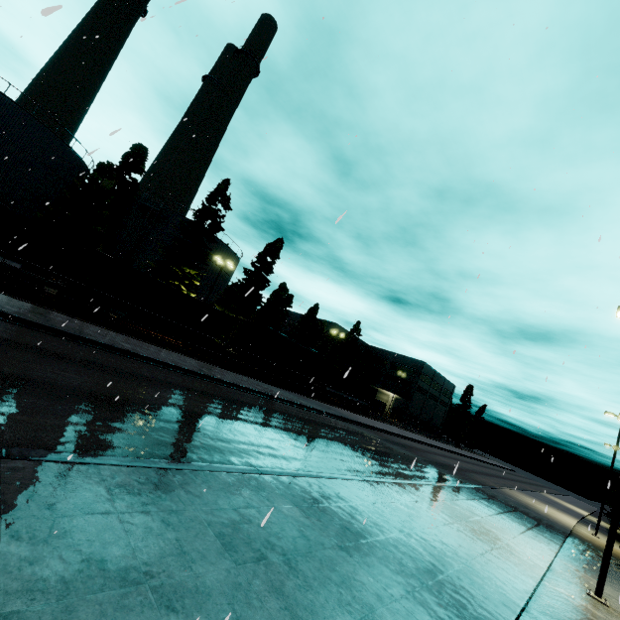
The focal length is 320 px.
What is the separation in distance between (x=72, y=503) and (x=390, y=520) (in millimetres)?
7563

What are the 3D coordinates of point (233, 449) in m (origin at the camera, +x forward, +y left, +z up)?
(9.47, 2.29, -4.20)

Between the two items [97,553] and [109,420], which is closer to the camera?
[97,553]

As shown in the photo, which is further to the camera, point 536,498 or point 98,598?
point 536,498

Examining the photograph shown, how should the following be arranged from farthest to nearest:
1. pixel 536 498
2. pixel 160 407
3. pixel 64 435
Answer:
pixel 536 498 → pixel 160 407 → pixel 64 435

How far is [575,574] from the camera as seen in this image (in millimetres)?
11863

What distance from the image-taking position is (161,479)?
560 cm

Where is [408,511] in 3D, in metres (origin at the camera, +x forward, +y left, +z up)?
(10.01, -3.09, -6.37)

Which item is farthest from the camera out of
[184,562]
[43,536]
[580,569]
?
[580,569]

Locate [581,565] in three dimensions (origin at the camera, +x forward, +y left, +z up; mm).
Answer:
(13629, -11618, -10982)

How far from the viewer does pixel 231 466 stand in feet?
24.3

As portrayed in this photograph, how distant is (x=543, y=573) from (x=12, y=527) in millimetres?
13385

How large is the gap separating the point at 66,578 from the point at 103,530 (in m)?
0.82

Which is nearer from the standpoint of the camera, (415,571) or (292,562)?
(292,562)

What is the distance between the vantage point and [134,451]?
6743 millimetres

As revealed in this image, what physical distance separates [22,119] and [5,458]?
37.3m

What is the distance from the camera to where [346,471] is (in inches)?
495

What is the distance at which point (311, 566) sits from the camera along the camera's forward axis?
5.01 m

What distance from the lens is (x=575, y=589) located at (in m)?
10.2

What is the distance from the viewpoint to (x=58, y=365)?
33.0ft

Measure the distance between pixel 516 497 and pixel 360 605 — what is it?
29.9 metres

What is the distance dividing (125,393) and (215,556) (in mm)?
7614

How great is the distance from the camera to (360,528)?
7.22 m
